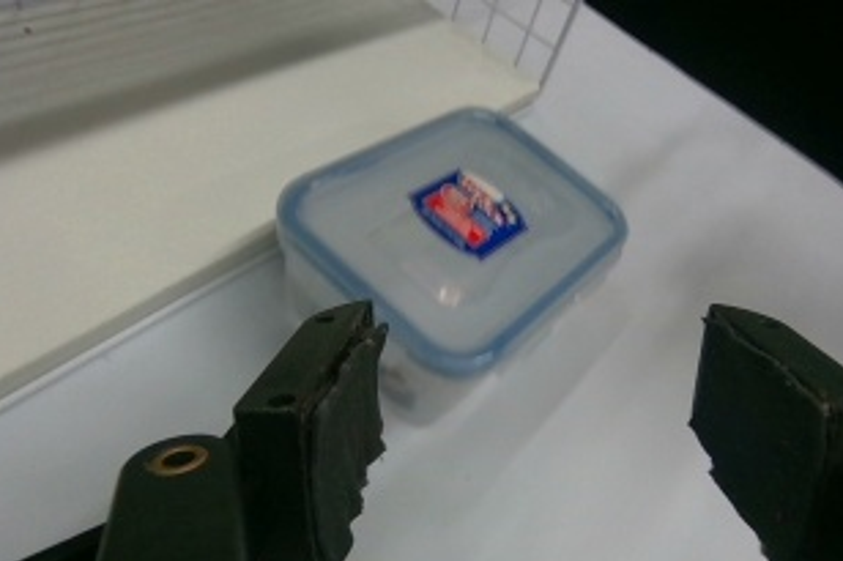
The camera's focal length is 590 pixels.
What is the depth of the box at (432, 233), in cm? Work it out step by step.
Real span ≈ 9.3 cm
Edges: (357, 155), (535, 340)
Span in the image = √((535 − 357)² + (340 − 155)²) = 257 px
Distance = focal length × real span / span in the image = 590 × 9.3 / 257 = 21.4 cm
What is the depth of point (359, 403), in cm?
8.9
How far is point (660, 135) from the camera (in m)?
0.41
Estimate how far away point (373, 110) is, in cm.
29.2
